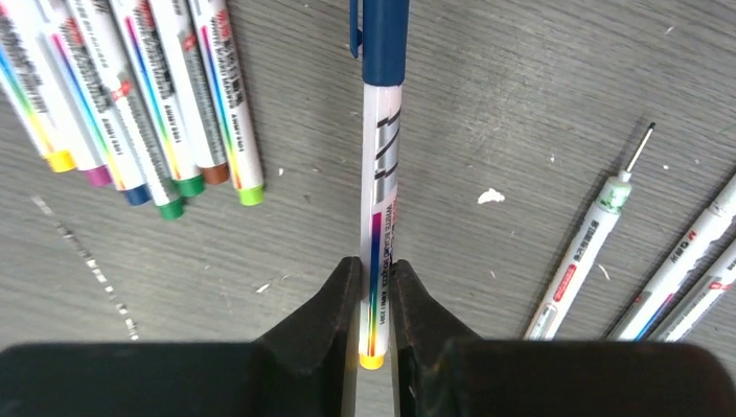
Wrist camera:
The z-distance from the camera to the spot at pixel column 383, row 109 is 4.5 in.
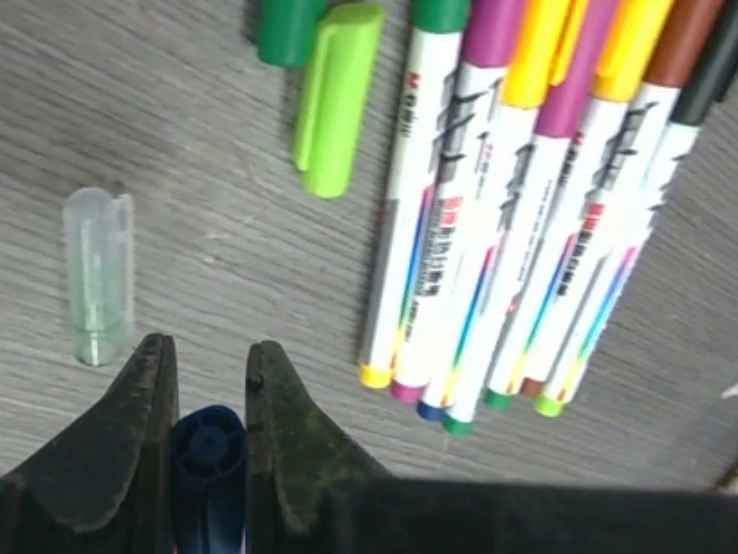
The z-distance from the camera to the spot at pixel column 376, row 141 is 7.4 in.
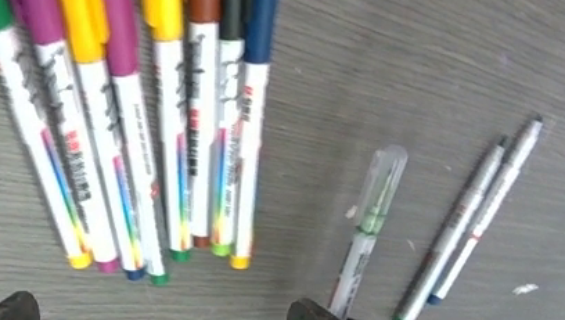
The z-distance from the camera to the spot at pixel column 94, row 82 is 8.0 in.
